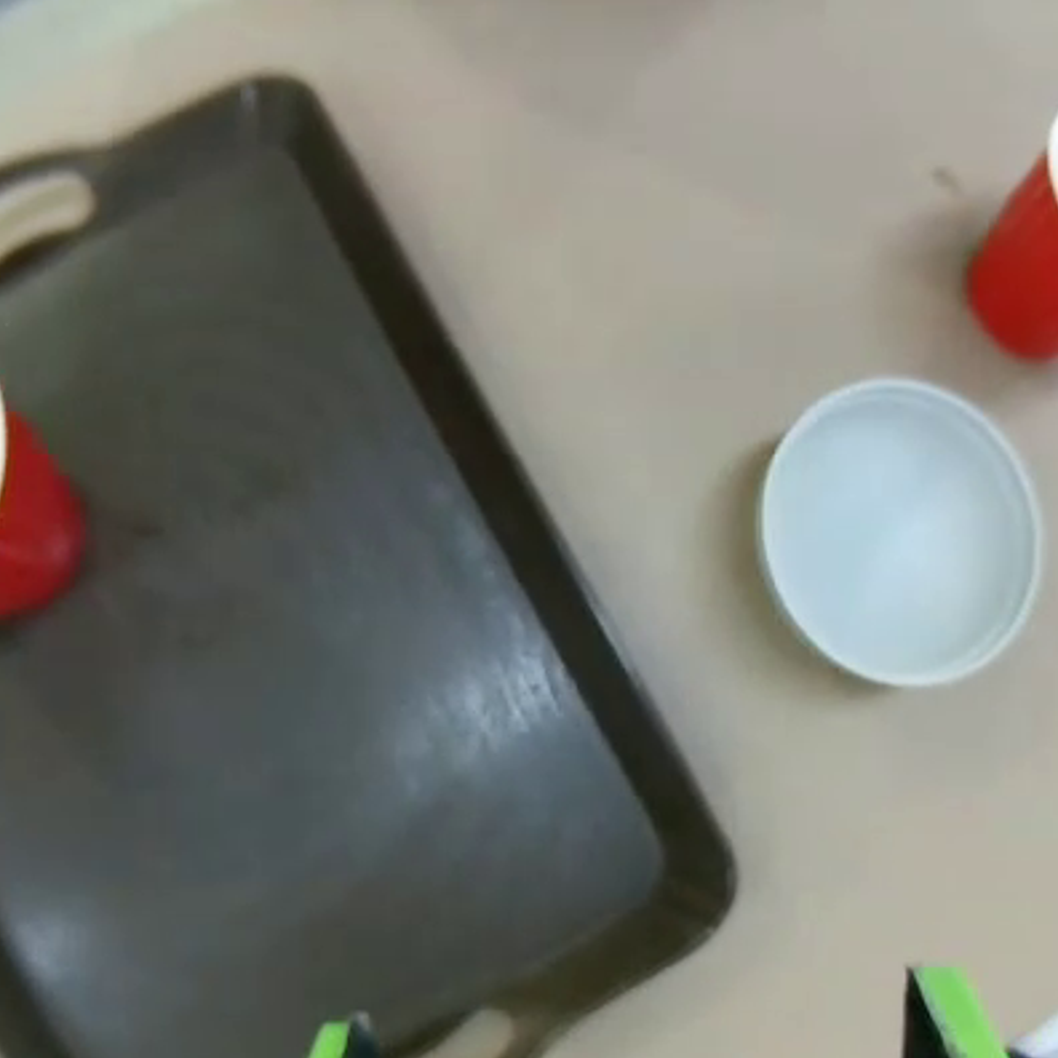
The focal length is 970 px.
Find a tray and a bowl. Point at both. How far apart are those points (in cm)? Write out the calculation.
Tray: pixel (327, 757), depth ≈ 34.6 cm
Bowl: pixel (899, 506), depth ≈ 35.4 cm
Difference in the image plane ≈ 23.4 cm
Depth difference = 35.4 − 34.6 = 0.8 cm
Total distance = √(difference in the image plane² + depth difference²) = √(23.4² + 0.8²) = 23.4 cm
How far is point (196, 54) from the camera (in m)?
0.344
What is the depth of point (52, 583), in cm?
32.1
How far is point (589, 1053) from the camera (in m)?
0.359
